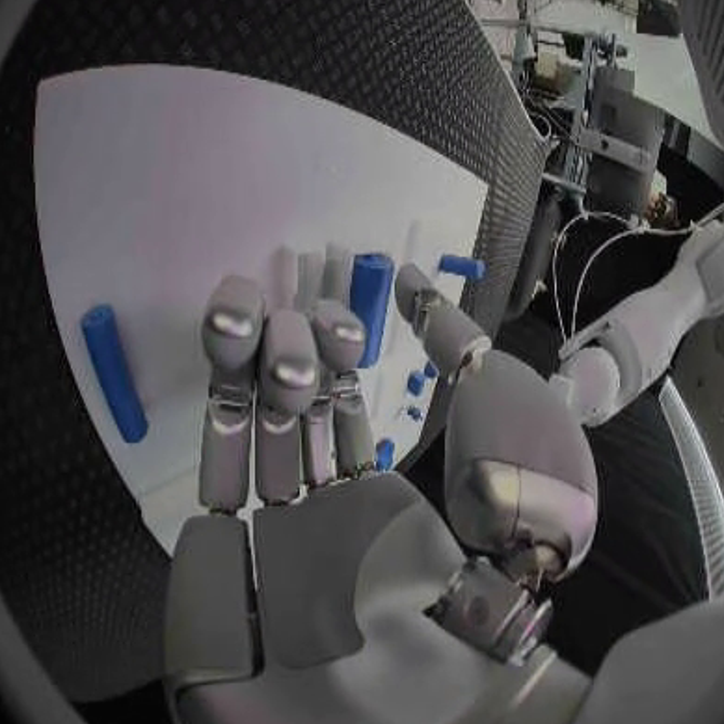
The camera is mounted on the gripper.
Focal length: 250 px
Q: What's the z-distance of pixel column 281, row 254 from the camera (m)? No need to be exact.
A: 0.13m.
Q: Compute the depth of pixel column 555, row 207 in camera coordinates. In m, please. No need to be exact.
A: 1.05m.
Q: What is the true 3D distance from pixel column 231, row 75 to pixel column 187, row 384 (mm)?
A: 121mm.
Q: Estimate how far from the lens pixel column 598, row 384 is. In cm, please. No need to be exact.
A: 24cm.
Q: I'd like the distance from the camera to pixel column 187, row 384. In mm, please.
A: 116mm.
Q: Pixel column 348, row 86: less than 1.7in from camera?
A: Nope.
